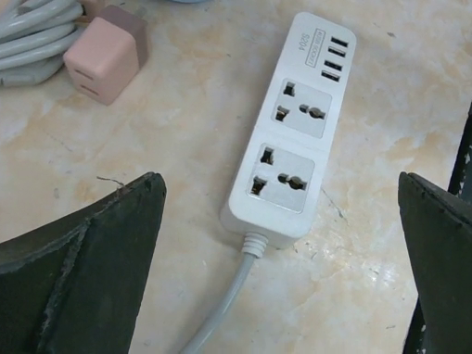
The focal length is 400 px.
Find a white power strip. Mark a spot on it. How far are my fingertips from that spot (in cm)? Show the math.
Where the fingertips would meet: at (280, 183), depth: about 14.9 cm
White power strip: at (269, 208), depth: about 21.9 cm
Ahead = object depth - fingertip depth = 21.9 - 14.9 = 7.0 cm
Right of the fingertips: about -0.6 cm
Down from the fingertips: about 2.2 cm
Distance = sqrt(ahead^2 + right^2 + down^2) = sqrt(7.0^2 + (-0.6)^2 + 2.2^2) = 7.4 cm
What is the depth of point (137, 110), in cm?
25.6
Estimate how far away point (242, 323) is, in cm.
21.9
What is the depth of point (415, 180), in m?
0.136
